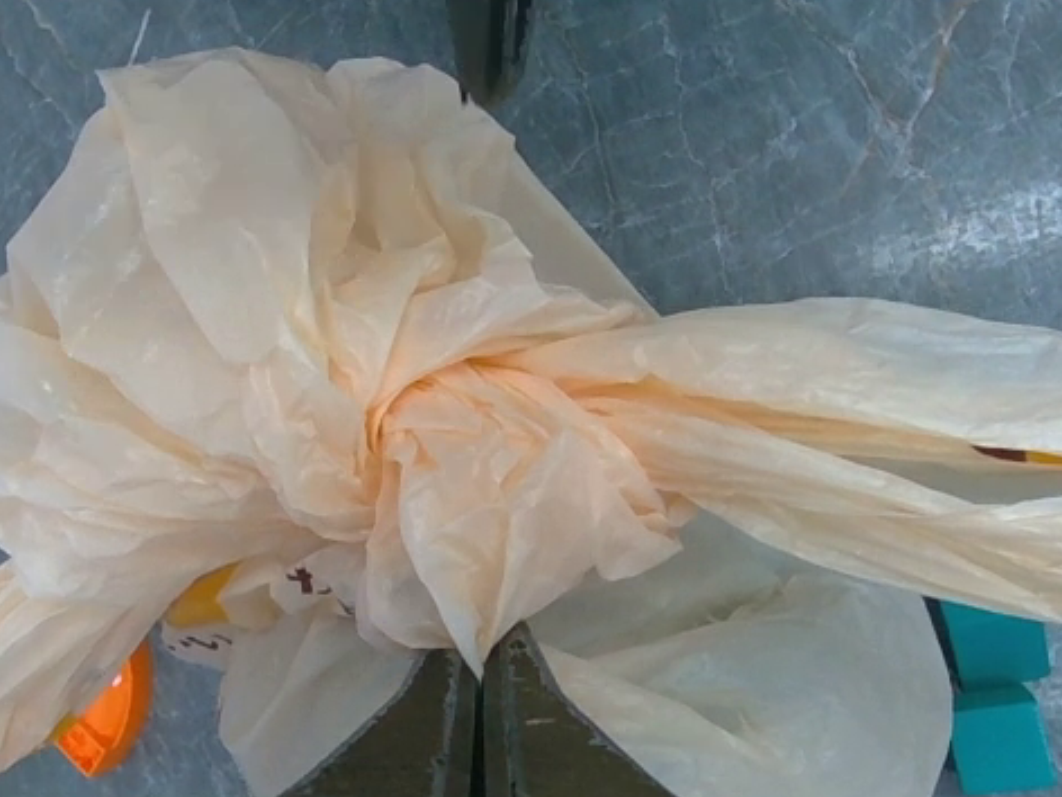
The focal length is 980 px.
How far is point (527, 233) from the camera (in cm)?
15.0
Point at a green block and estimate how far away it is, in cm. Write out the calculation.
Position in the image: (1002, 755)
Edges: (992, 685), (1007, 792)
Size in the image = sqrt((1007 - 992)^2 + (792 - 685)^2) = 108 px
Actual size ≈ 3.1 cm
Distance from the camera = focal length * actual size / size in the image = 980 * 3.1 / 108 = 28.1 cm
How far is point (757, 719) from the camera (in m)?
0.162
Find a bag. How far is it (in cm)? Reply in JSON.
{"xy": [311, 361], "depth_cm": 12.5}
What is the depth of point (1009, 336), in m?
0.126
